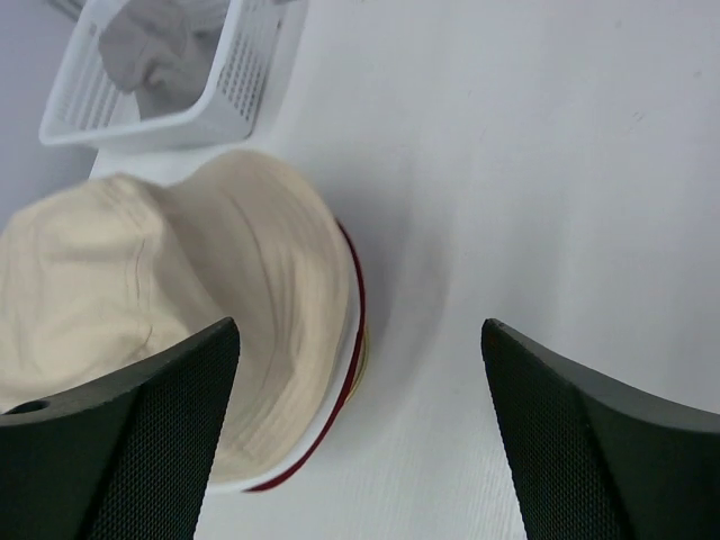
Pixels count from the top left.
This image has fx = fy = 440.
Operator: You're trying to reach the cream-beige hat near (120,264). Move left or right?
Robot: left
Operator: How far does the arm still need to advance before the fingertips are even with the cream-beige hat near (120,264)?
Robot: 49 millimeters
